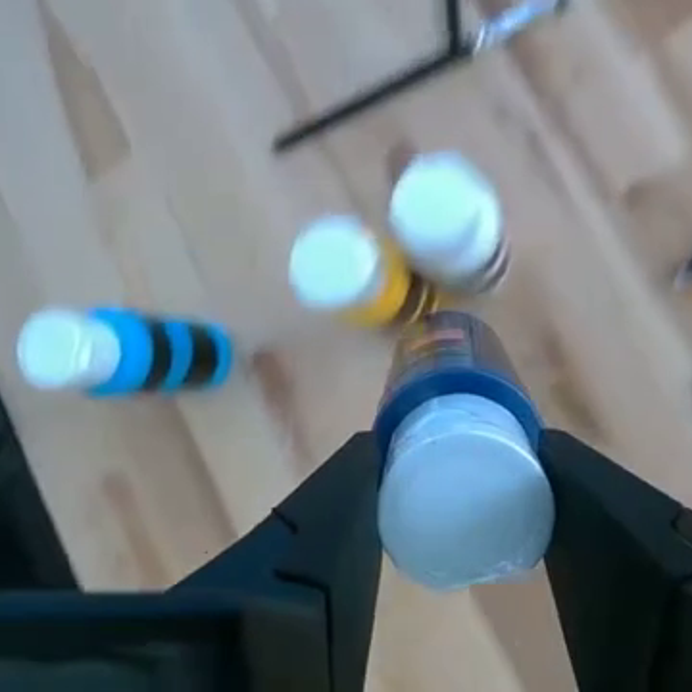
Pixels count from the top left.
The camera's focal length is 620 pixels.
Set the gripper width for the blue-labelled bottle located at (104, 352): how wide is it?
A. 2.6 inches
B. 1.3 inches
-> B
Give the depth of the white-capped small bottle located at (444, 214) relative to the camera.
A. 12.1 inches
B. 20.5 inches
C. 7.2 inches
-> C
